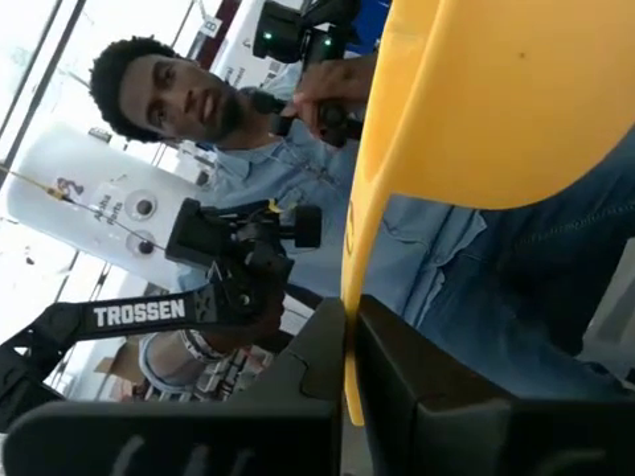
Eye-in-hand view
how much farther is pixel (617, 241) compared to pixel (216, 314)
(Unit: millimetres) 227
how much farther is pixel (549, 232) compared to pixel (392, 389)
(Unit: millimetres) 621
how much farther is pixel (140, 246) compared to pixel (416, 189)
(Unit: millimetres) 2301
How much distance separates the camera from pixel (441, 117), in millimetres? 87
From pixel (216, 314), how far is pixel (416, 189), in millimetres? 359
